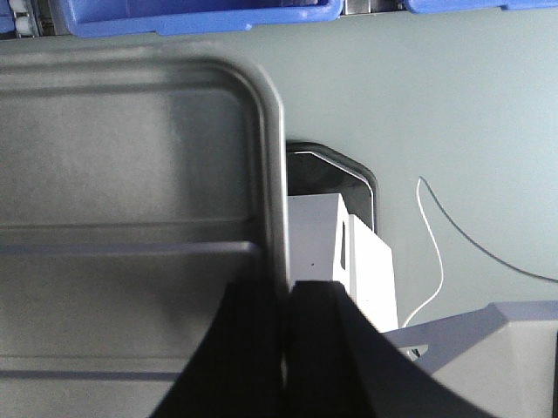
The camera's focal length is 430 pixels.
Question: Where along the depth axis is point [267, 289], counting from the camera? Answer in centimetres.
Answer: roughly 11.0 cm

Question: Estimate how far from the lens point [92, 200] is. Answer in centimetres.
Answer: roughly 11.8 cm

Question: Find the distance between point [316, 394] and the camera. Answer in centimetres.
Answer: roughly 7.7 cm

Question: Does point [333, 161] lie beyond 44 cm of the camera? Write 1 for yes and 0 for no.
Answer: 1

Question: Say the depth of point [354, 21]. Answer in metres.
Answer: roughly 1.003 m

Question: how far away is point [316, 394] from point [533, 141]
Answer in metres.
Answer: roughly 1.075 m

